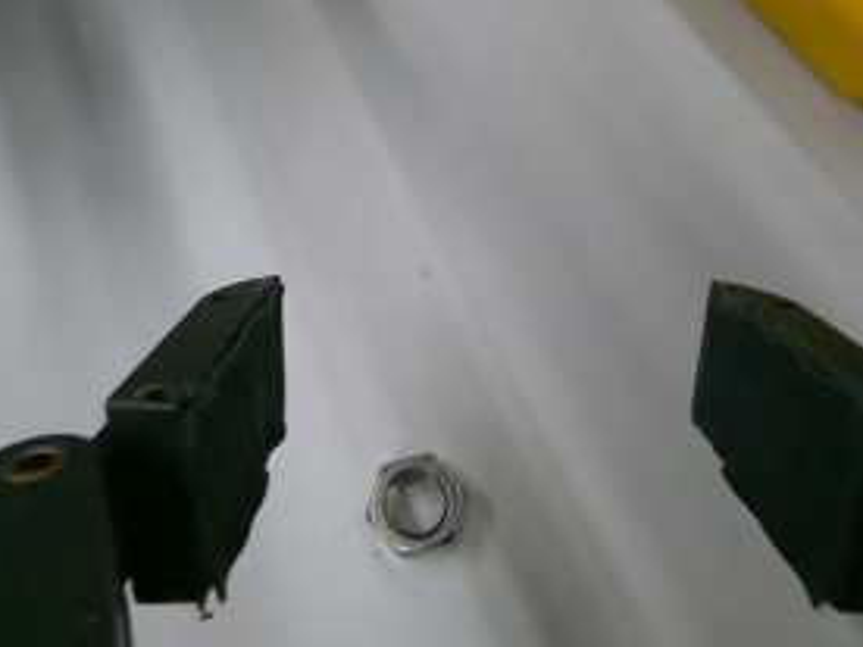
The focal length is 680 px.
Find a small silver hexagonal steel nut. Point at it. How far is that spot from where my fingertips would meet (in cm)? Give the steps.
Where the fingertips would meet: at (478, 311), depth ≈ 11.2 cm
Small silver hexagonal steel nut: at (414, 470), depth ≈ 15.6 cm
Ahead = object depth - fingertip depth = 15.6 - 11.2 = 4.4 cm
Right of the fingertips ≈ -1.1 cm
Down from the fingertips ≈ 3.9 cm
Distance = √(ahead² + right² + down²) = √(4.4² + (-1.1)² + 3.9²) = 6.0 cm
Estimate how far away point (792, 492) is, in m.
0.08
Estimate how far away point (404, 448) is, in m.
0.17
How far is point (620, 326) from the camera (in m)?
0.18
